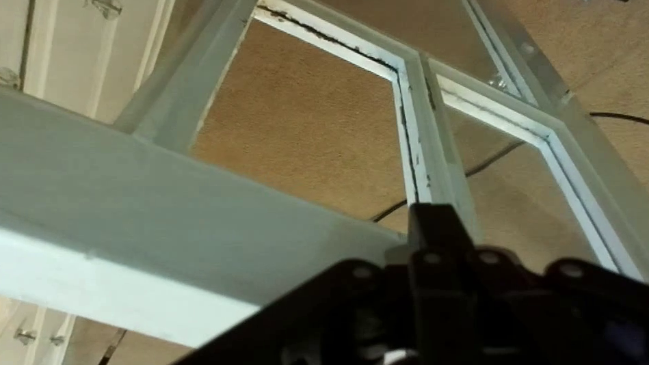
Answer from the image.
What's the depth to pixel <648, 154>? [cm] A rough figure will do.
The estimated depth of pixel <648, 154> from the camera is 117cm.
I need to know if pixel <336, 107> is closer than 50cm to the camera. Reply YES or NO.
NO
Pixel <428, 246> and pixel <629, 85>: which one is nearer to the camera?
In the comparison between pixel <428, 246> and pixel <629, 85>, the closer to the camera is pixel <428, 246>.
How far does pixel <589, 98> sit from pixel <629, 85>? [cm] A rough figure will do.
The 3D distance between pixel <629, 85> and pixel <589, 98> comes to 8cm.
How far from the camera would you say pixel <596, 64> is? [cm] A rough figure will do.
The distance from the camera to pixel <596, 64> is 104cm.
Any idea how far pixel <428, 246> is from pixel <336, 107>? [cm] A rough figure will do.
The estimated distance from pixel <336, 107> to pixel <428, 246> is 100cm.
